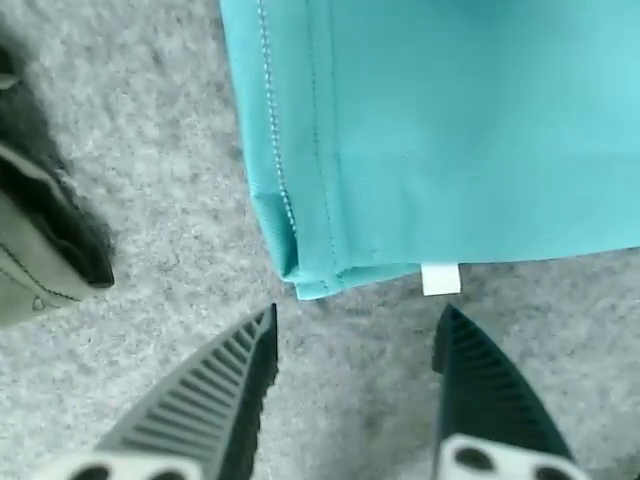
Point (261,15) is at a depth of 115 millimeters.
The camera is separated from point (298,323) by 182 millimeters.
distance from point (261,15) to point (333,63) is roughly 23 millimeters
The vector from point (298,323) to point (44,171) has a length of 103 millimeters.
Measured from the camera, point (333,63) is 125 millimeters away.
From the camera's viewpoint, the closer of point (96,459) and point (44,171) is point (96,459).
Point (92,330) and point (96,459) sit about 122 millimeters from each other.
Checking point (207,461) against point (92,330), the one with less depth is point (207,461).
